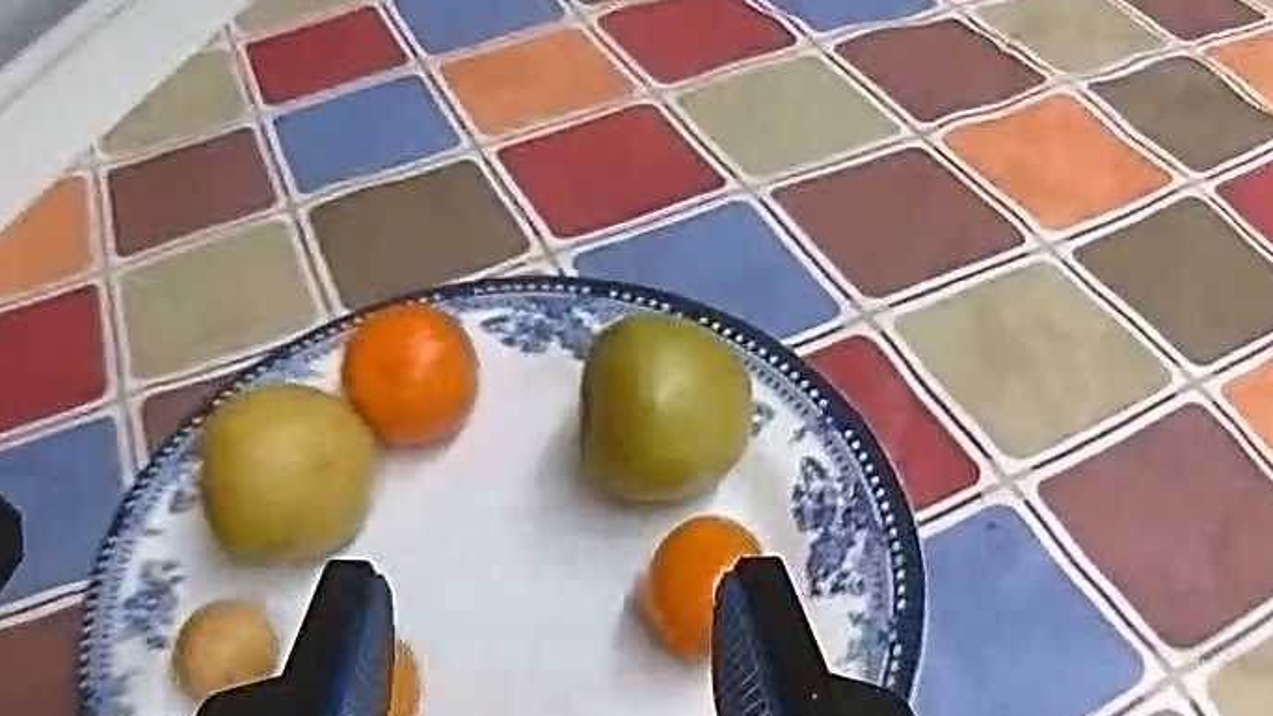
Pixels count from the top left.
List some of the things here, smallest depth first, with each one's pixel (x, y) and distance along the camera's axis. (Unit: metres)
- orange tangerine: [680, 584], 0.262 m
- small brown longan: [226, 644], 0.267 m
- green pear: [287, 471], 0.281 m
- green pear: [665, 404], 0.282 m
- orange tangerine: [410, 369], 0.312 m

